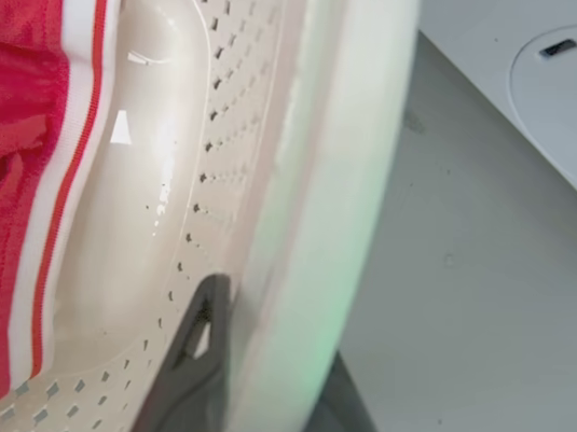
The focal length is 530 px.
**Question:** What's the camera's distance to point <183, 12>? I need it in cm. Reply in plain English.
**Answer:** Estimated at 22.0cm.

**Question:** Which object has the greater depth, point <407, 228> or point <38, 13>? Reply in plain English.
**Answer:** Point <407, 228> sits farther back.

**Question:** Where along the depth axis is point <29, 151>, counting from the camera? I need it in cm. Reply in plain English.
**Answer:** The depth is 19.4cm.

